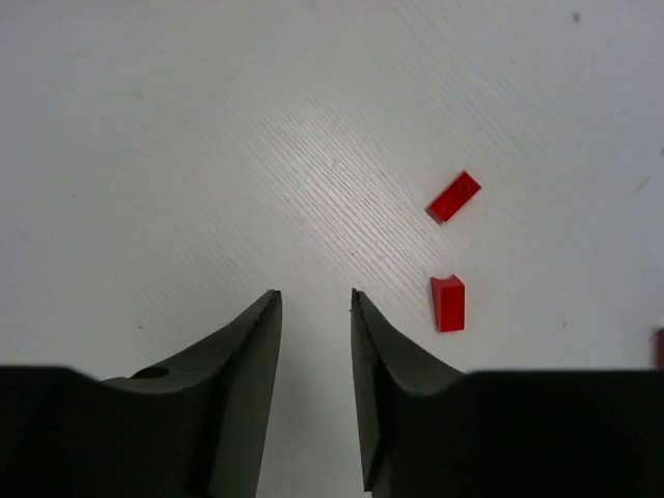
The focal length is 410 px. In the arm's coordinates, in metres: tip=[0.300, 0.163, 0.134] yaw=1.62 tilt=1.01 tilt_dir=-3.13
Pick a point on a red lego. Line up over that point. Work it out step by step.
Red lego: pixel (448, 291)
Going straight down, the gripper lands at: (312, 301)
Error right in the image ≈ 0.085 m
Error up in the image ≈ 0.007 m
Image right, in the arm's axes = (cos(yaw), sin(yaw)) = (cos(1.62), sin(1.62)) = (-0.049, 0.999)
Image up, in the arm's axes = (-sin(yaw), cos(yaw)) = (-0.999, -0.049)
Move = error right × image right + error up × image up = 0.085 × (-0.049, 0.999) + 0.007 × (-0.999, -0.049) = (-0.011, 0.085) m
New position = tip + move = (0.300, 0.163) + (-0.011, 0.085) = (0.289, 0.248) m
Distance to move = √((-0.011)² + 0.085²) = 0.086 m
Already lined up (within 0.02 m)? 0.086 ≥ 0.02, so no
